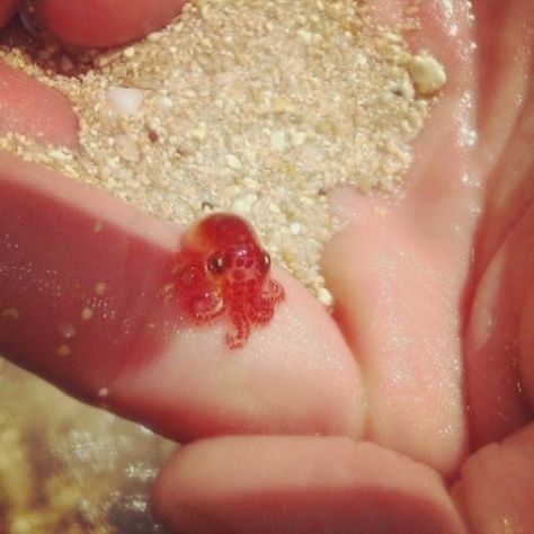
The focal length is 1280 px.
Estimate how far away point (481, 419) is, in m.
0.11
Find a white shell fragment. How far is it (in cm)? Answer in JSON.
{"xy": [427, 73], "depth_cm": 12.7}
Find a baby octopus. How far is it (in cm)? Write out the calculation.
Location: (225, 276)
Endpoints: (202, 220), (248, 336)
Apparent size = √((248 − 202)² + (336 − 220)²) = 125 px
Real size ≈ 1.1 cm
Depth = focal length × real size ÷ apparent size = 1280 × 1.1 ÷ 125 = 11.3 cm
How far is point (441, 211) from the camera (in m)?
0.12
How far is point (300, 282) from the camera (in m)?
0.12
